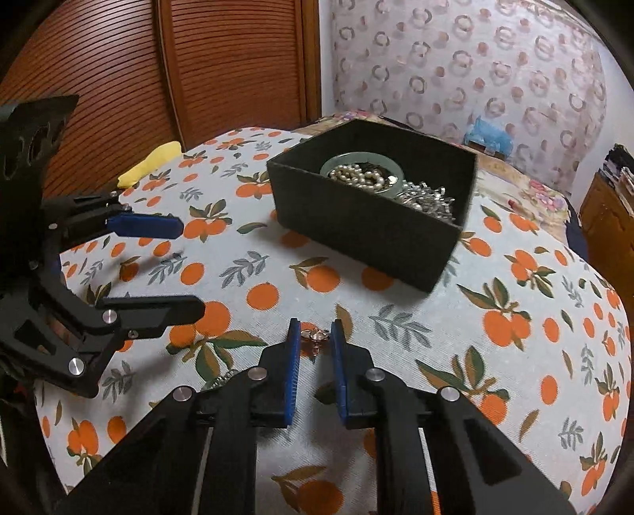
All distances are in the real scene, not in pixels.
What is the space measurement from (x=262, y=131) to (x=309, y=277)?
0.318 meters

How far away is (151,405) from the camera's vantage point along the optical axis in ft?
0.336

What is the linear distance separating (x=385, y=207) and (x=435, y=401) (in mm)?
94

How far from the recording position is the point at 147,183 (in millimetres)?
282

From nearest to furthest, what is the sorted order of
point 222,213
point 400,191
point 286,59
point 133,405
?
point 133,405 < point 400,191 < point 222,213 < point 286,59

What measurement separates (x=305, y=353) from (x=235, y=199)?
6.61 inches

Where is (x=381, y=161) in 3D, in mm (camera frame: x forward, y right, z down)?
(206, 61, -98)

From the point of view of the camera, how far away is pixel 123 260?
0.181 meters

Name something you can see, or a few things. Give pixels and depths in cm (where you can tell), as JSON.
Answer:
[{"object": "pale green bangle", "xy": [356, 158]}, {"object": "yellow cloth", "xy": [150, 166], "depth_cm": 48.6}, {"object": "black open box", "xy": [368, 234], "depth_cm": 14.2}]

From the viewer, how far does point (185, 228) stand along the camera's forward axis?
0.203 m

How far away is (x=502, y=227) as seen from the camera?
183 mm

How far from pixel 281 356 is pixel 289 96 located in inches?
50.97

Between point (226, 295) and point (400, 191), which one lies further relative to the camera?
point (400, 191)

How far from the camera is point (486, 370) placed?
0.354 ft

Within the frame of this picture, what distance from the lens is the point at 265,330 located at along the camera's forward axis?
0.136 metres

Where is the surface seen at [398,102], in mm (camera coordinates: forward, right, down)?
(1589, 676, -1357)

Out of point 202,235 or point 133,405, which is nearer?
point 133,405

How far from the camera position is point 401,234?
4.96 inches
